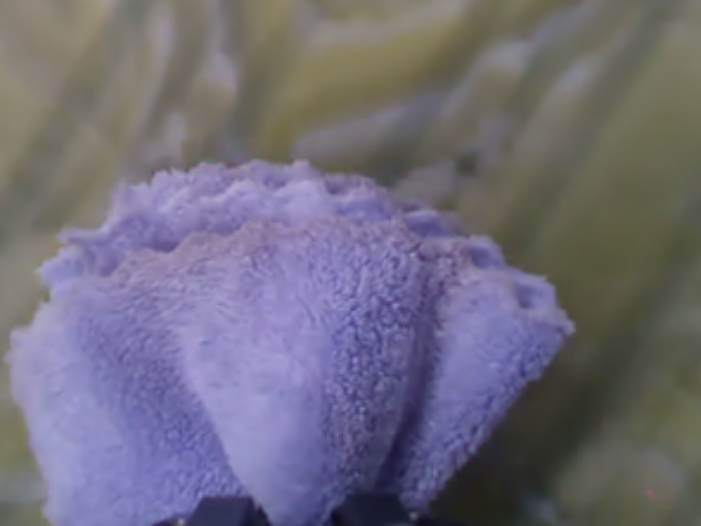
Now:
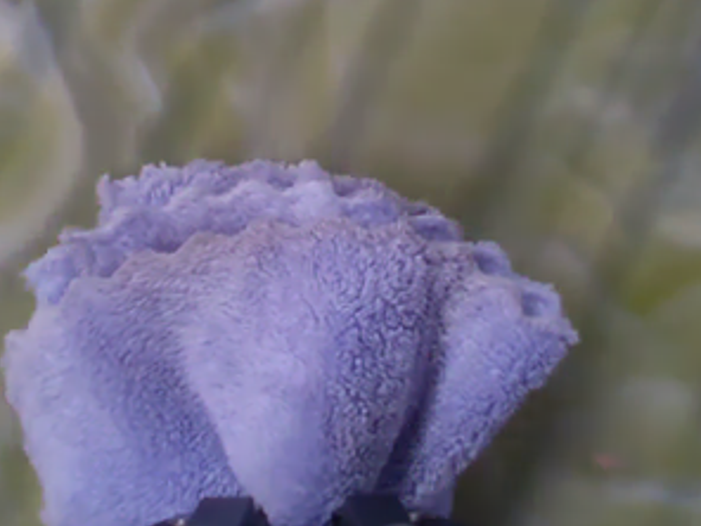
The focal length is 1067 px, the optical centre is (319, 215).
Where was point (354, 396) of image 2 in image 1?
moved
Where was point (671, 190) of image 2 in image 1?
out of view
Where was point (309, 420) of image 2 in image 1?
moved
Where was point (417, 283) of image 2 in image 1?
moved
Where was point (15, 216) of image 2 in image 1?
hidden
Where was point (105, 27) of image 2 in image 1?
hidden
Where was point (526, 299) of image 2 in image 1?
moved
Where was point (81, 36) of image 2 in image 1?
hidden
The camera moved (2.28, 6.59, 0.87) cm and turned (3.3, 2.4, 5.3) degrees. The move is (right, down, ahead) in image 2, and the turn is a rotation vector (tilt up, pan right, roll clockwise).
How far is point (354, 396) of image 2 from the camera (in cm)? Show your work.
Same point in image 1: it moved, so can't triangulate
Depth: about 17.2 cm
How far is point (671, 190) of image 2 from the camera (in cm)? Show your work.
Same point in image 1: out of view, so can't triangulate
Depth: about 28.5 cm
